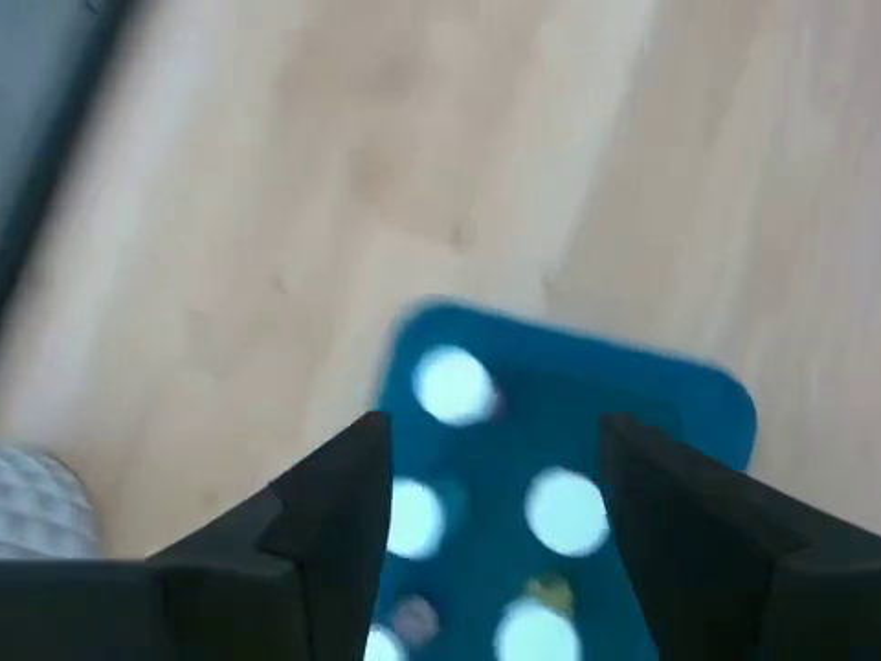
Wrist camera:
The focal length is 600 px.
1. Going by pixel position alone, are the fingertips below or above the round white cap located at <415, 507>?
above
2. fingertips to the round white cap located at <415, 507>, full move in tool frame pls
left: 2.0 centimetres, down: 7.2 centimetres and forward: 8.0 centimetres
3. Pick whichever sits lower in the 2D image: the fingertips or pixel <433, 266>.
the fingertips
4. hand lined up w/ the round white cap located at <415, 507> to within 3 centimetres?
no
